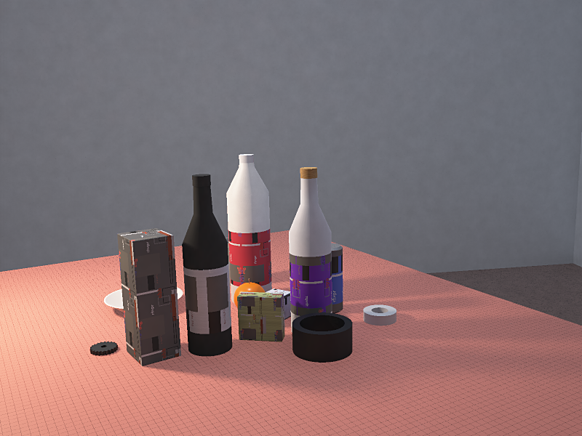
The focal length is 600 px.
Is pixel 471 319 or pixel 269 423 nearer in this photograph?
pixel 269 423

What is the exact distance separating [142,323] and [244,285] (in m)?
0.28

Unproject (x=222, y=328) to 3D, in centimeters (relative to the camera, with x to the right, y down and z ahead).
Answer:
(-11.4, 18.5, 100.4)

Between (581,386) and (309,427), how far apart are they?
40.7cm

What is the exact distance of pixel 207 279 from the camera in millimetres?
977

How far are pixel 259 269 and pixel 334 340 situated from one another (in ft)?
1.05

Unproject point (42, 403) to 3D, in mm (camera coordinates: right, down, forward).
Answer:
(-355, 266, 856)

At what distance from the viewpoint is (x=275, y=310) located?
104.4 centimetres

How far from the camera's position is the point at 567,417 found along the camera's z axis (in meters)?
0.78

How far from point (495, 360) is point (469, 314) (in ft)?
0.69

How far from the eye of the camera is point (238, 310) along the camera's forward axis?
105.7cm

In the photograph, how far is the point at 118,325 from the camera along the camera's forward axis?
45.35 inches

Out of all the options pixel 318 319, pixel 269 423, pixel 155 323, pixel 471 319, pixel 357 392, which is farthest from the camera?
pixel 471 319

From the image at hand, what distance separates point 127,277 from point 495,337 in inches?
25.20

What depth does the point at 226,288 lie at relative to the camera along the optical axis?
1.00 m

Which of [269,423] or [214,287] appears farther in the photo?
[214,287]

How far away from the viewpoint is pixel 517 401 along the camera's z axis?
2.717ft

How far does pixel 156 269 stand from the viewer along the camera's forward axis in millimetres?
958

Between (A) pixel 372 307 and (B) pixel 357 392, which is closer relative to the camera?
(B) pixel 357 392

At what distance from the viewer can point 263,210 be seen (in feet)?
4.02

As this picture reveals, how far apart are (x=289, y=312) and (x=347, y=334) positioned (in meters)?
0.21

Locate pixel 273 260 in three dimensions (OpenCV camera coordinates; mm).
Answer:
(-46, 114, 1601)

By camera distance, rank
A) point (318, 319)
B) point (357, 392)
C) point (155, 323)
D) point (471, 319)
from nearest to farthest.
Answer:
point (357, 392) → point (155, 323) → point (318, 319) → point (471, 319)
